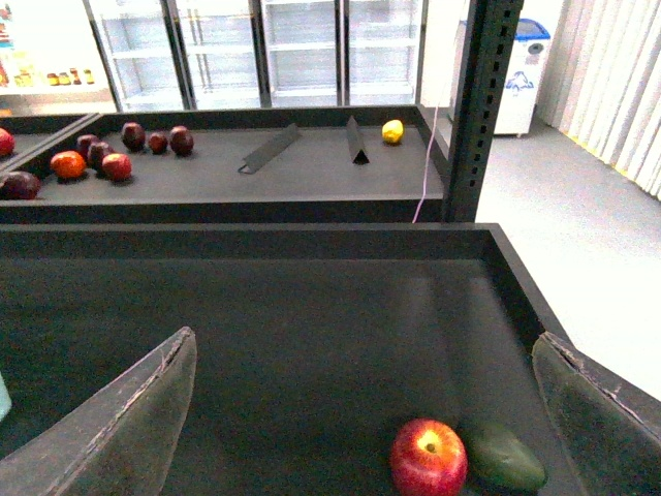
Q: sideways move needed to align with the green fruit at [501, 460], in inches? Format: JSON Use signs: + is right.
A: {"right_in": 6.8}
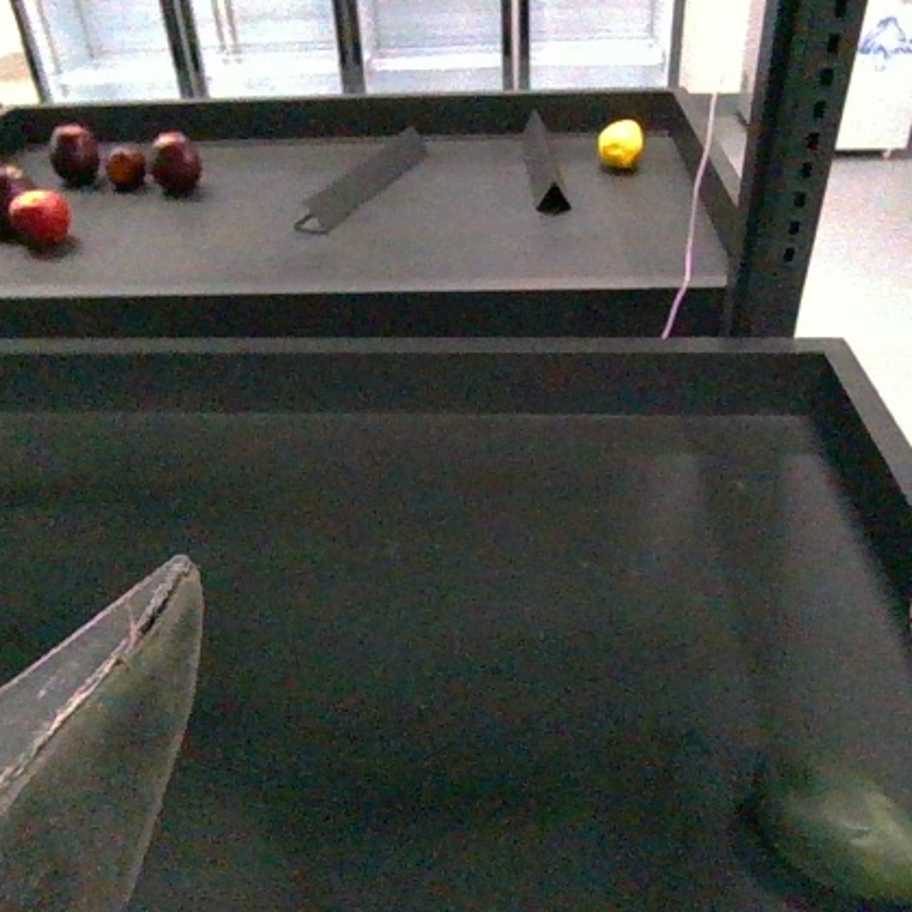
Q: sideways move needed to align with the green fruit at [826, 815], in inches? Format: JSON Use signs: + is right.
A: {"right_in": 6.5}
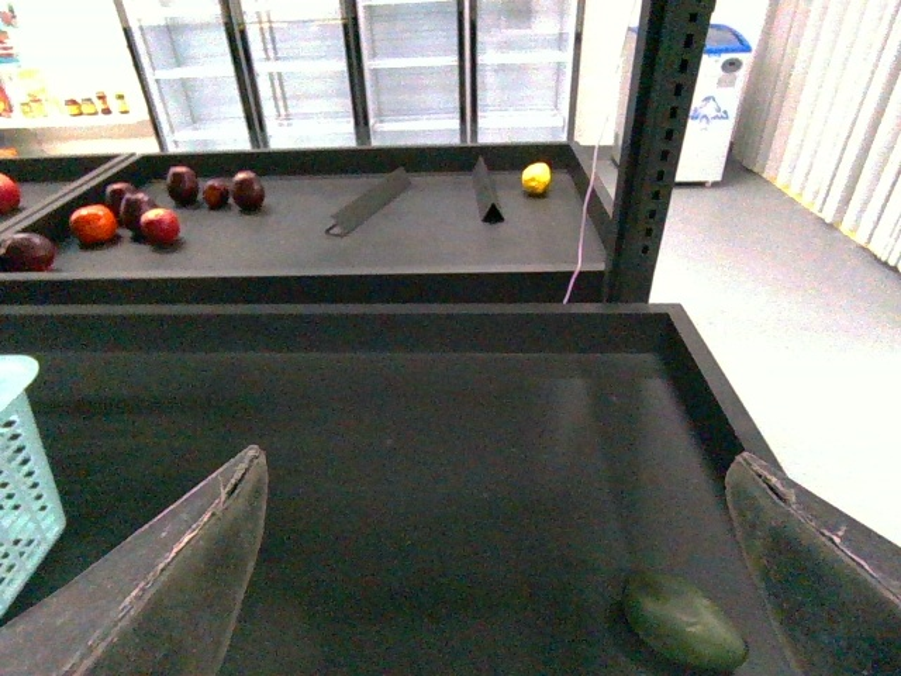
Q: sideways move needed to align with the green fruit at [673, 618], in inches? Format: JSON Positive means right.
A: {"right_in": 6.5}
